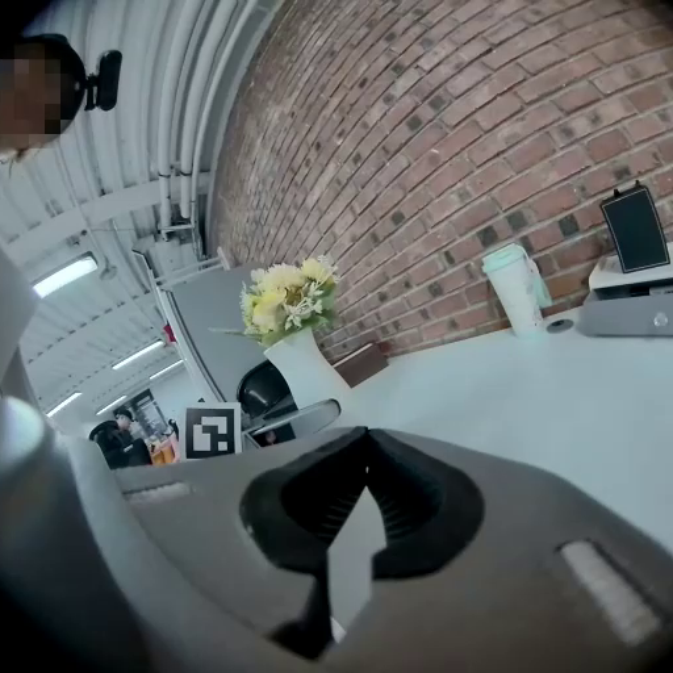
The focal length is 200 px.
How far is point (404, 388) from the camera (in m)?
0.499
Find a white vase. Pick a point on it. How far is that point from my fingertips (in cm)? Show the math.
Where the fingertips would meet: at (350, 426), depth ≈ 10.7 cm
White vase: at (312, 379), depth ≈ 27.2 cm
Forward = object depth − fingertip depth = 27.2 − 10.7 = 16.5 cm
Right of the fingertips ≈ -6.4 cm
Down from the fingertips ≈ 1.2 cm
Total distance = √(forward² + right² + down²) = √(16.5² + (-6.4)² + 1.2²) = 17.7 cm
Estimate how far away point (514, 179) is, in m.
0.307
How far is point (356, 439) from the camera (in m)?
0.096
